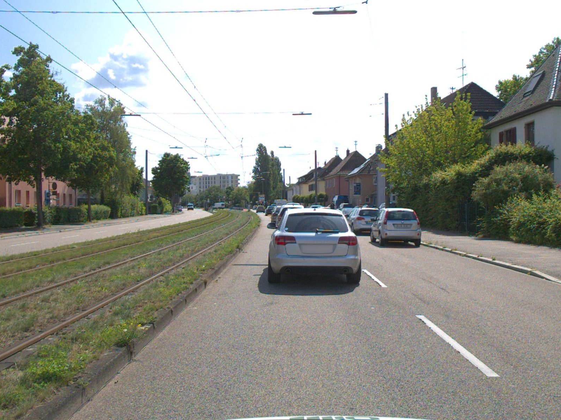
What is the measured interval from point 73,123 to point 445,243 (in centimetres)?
3365

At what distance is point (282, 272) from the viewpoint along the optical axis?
10.3m

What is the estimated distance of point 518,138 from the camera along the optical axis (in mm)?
35572

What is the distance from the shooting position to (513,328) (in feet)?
23.5

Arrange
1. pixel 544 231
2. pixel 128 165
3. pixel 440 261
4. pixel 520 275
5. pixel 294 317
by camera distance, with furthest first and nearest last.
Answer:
pixel 128 165, pixel 544 231, pixel 440 261, pixel 520 275, pixel 294 317

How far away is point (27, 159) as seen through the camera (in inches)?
1708

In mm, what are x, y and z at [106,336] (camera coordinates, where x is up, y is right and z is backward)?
(-1230, -1779, -5868)

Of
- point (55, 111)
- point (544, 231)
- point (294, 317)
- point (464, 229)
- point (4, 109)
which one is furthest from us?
point (55, 111)

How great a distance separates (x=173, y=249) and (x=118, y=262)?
3562 mm

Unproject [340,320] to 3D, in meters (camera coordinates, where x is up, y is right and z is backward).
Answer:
(-1.43, 0.82, -7.69)

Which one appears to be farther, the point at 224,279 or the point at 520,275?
the point at 520,275

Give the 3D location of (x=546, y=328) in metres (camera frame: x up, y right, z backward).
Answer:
(-1.48, 3.48, -7.27)

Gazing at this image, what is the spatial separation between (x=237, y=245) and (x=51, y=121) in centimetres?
2790

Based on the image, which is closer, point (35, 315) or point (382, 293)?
point (35, 315)

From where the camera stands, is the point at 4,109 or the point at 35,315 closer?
the point at 35,315

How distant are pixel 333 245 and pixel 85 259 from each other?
7.55 meters

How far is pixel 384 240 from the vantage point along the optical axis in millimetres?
22405

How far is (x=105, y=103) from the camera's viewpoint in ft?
248

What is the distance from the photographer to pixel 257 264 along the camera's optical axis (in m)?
15.1

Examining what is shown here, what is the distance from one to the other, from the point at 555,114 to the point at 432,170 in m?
10.2

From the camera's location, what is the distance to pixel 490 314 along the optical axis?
26.7ft

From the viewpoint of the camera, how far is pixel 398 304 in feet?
29.1

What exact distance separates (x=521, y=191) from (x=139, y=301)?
2239 cm
